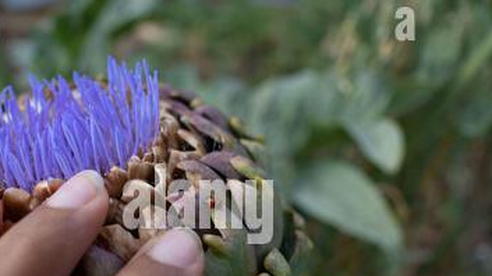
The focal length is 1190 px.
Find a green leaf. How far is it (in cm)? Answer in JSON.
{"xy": [347, 202], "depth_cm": 49.9}
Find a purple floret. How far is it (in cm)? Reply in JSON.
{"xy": [63, 126], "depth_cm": 33.9}
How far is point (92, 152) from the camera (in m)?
0.334
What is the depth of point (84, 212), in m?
0.294
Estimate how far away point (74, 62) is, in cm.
55.5
